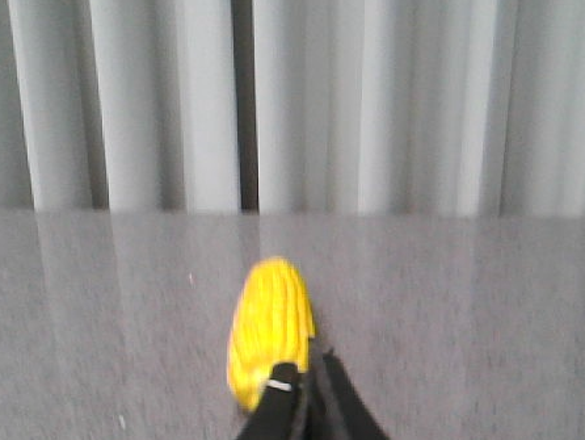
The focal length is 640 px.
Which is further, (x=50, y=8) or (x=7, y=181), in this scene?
(x=7, y=181)

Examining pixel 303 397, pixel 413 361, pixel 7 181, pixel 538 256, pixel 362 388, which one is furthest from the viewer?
pixel 7 181

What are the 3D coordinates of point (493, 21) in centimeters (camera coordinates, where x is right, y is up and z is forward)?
(19.9, 19.6, 64.6)

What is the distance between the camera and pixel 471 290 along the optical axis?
52.2cm

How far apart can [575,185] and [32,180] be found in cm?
61.2

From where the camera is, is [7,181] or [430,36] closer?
[430,36]

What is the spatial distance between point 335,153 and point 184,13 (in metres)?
0.218

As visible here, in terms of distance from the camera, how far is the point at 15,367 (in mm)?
409

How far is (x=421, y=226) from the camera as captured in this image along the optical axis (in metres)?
0.701

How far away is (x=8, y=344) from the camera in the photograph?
1.440 feet

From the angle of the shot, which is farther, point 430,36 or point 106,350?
point 430,36

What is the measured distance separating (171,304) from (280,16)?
0.325 meters

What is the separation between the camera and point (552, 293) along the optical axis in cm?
51.7

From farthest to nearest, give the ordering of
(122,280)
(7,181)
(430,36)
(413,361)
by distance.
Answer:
(7,181) > (430,36) > (122,280) > (413,361)

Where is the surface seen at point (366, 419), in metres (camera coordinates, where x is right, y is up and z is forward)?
(0.010, -0.028, 0.090)

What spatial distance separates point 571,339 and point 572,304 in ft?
0.214

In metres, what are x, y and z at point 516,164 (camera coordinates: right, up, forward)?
(0.250, 0.061, 0.724)

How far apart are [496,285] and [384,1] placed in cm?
30.1

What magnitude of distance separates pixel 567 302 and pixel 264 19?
39.4 centimetres

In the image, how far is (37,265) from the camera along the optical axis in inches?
23.06

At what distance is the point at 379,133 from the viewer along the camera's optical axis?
2.263ft

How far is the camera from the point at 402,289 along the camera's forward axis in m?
0.526

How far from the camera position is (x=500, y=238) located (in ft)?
2.161
